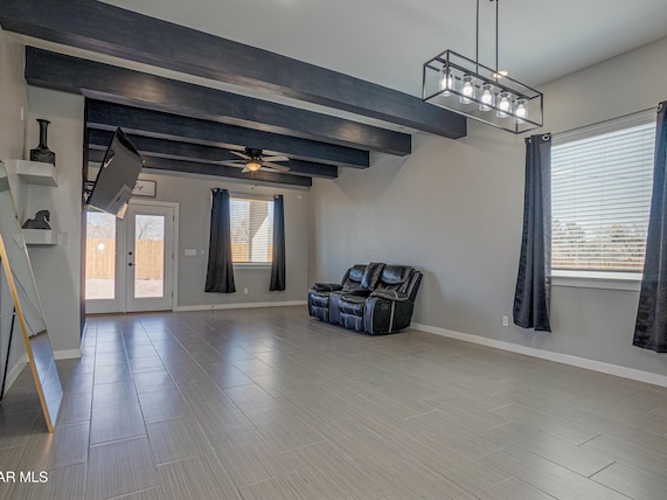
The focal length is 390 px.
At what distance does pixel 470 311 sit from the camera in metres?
5.13

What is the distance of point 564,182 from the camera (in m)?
4.13

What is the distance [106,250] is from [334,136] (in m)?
4.83

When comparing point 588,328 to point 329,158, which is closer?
point 588,328

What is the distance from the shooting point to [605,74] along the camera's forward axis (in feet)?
12.4

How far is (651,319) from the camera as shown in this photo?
10.8 feet

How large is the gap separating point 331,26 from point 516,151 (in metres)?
2.64

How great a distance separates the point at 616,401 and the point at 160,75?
513cm

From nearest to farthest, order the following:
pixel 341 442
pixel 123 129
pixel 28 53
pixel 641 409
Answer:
pixel 341 442
pixel 641 409
pixel 28 53
pixel 123 129

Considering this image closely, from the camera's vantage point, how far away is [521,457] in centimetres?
210

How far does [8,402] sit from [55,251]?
1662 millimetres

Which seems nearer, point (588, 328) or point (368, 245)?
point (588, 328)

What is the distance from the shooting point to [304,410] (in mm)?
2754

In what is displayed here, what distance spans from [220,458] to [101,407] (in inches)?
50.7

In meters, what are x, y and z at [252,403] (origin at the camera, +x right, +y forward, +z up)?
(-0.60, 2.88, -1.14)

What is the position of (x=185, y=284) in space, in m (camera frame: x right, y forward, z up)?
(-3.00, 7.89, -0.70)

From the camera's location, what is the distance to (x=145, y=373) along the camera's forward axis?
3.63 m

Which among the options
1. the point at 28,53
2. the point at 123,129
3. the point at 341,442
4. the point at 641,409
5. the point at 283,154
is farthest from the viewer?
the point at 283,154

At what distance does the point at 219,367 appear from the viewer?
3815mm

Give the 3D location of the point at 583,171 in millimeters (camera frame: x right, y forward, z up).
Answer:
(2593, 3976, 818)

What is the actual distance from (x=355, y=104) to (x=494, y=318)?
306 centimetres

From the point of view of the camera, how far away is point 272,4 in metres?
2.99
